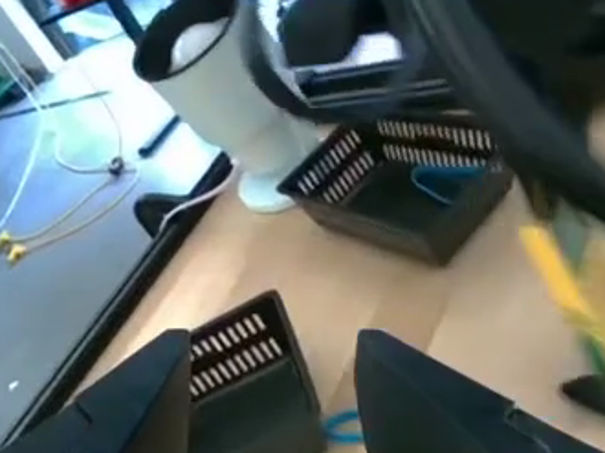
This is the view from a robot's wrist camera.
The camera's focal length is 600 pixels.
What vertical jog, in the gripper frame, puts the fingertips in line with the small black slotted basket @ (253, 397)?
down by 18.2 cm

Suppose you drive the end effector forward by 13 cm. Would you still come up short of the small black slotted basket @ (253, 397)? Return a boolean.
true

